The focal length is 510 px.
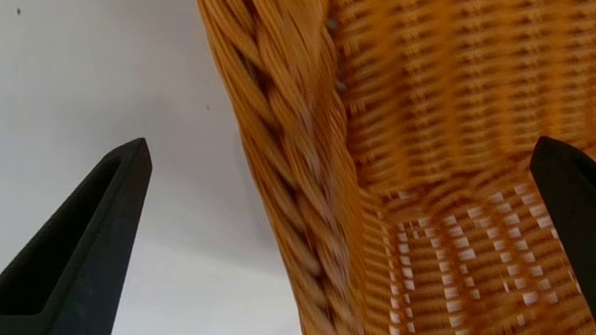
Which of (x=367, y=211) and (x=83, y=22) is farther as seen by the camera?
(x=367, y=211)

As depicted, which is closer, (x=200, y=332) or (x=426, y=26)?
(x=426, y=26)

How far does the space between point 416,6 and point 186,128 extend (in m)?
0.096

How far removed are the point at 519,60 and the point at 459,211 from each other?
6.7 centimetres

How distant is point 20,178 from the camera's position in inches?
7.50

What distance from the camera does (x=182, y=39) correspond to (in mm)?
178

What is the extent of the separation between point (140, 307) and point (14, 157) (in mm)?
90

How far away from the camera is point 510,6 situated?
188 millimetres

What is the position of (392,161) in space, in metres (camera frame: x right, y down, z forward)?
(0.039, -0.002, 0.211)

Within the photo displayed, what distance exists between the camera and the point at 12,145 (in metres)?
0.183

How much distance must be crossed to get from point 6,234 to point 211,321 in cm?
10.1

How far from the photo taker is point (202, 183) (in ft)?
0.689

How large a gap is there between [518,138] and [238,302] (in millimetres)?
151

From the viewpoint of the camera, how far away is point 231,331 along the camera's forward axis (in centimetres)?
25.8

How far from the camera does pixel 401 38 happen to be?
185 millimetres

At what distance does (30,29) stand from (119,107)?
0.037 meters

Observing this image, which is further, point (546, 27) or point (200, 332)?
point (200, 332)

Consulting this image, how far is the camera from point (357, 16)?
0.177 metres

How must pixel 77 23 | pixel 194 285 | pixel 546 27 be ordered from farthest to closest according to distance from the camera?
1. pixel 194 285
2. pixel 546 27
3. pixel 77 23

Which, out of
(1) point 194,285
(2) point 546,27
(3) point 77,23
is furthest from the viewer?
(1) point 194,285

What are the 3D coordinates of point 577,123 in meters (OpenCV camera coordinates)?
(0.125, -0.019, 0.222)

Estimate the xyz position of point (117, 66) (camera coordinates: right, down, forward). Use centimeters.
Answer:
(-6.2, -3.5, 17.8)

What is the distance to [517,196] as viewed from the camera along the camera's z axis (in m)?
0.217
